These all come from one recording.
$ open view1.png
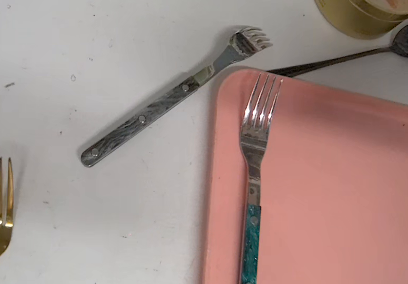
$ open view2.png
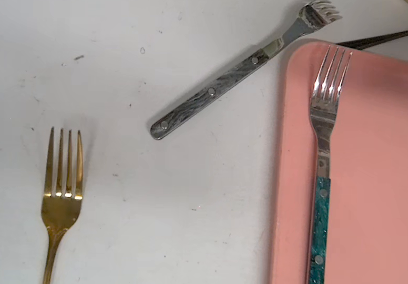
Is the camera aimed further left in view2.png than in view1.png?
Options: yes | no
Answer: yes
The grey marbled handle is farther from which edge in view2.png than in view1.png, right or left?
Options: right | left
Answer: left
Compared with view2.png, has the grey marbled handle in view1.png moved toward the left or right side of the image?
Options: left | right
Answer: left
